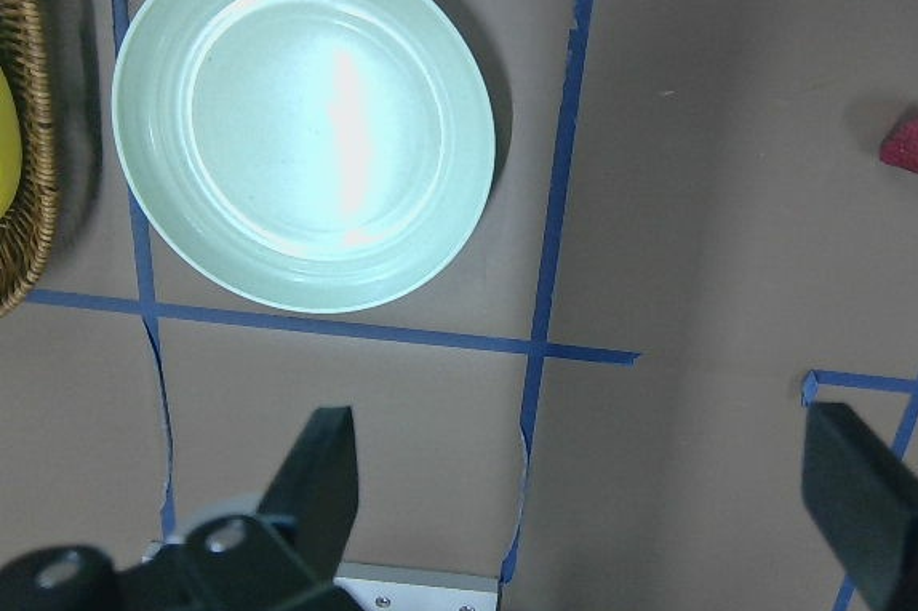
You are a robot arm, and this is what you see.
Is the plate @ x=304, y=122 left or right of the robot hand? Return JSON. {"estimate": "left"}
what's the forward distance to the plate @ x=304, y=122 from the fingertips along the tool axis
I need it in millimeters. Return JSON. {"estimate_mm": 251}
